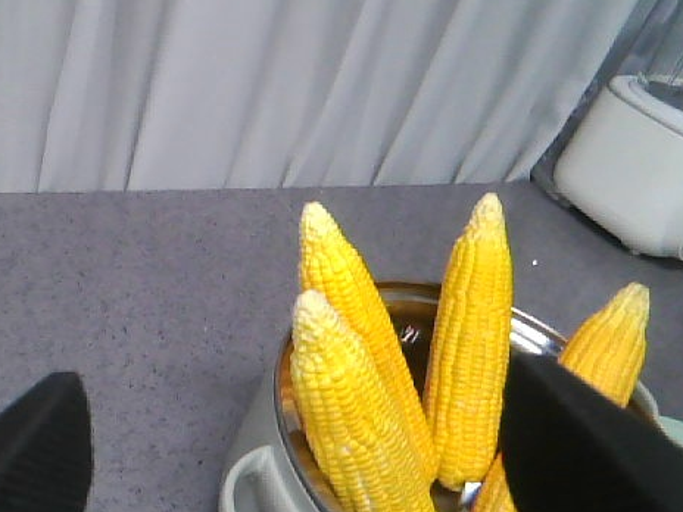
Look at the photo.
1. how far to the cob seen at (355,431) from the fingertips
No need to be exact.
23cm
